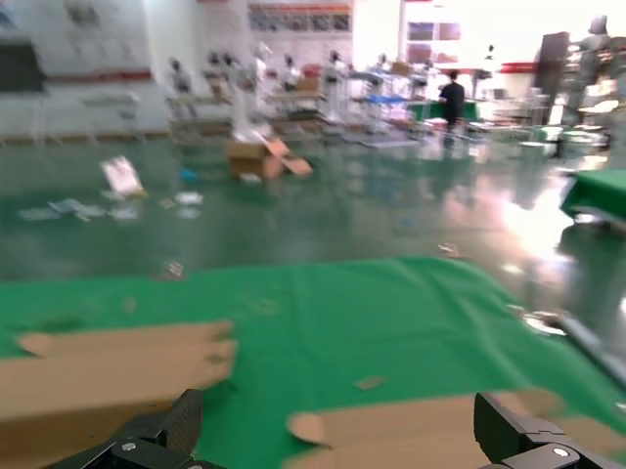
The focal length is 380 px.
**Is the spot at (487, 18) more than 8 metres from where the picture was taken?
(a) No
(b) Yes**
a

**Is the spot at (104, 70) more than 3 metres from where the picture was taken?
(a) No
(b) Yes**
b

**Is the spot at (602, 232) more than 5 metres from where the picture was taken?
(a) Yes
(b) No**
b

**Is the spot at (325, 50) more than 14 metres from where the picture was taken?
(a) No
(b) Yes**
a

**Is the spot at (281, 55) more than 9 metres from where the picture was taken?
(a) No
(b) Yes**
a

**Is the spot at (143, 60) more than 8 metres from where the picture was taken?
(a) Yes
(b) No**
b

